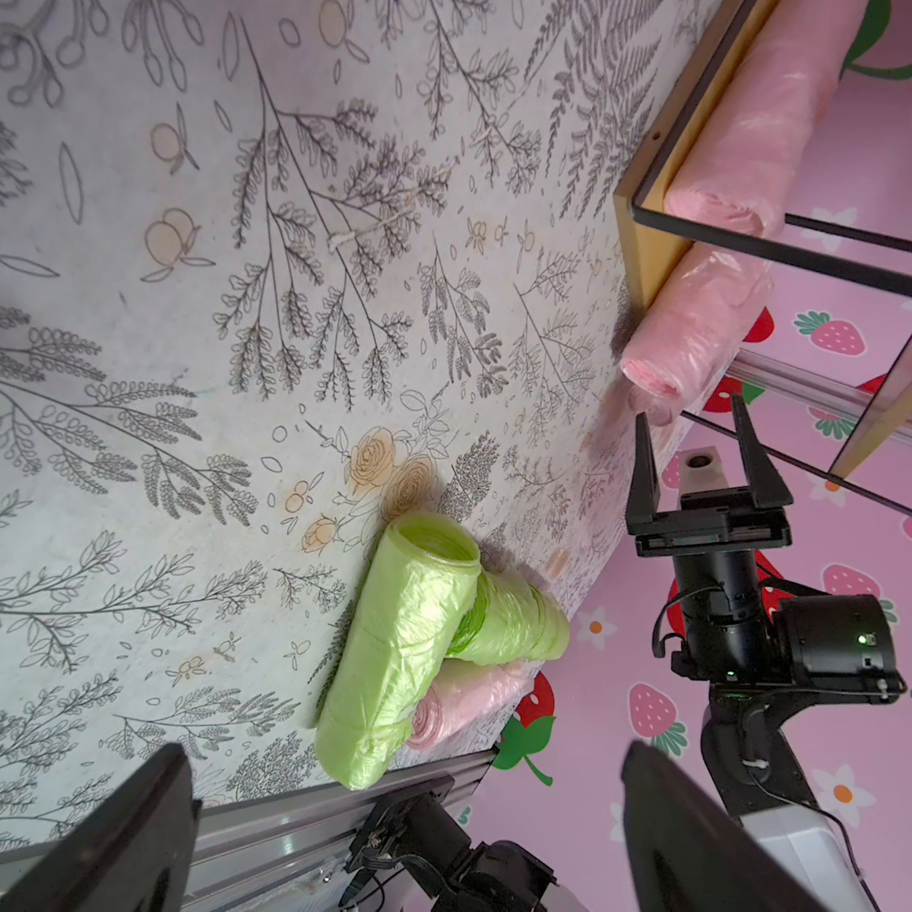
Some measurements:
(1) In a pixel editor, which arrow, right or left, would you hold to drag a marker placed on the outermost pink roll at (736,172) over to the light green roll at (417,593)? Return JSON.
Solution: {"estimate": "left"}
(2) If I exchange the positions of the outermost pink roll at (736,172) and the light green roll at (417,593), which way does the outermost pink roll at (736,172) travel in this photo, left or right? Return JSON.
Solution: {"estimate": "left"}
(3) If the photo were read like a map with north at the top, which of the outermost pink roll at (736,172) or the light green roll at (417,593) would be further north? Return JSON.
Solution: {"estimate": "the outermost pink roll"}
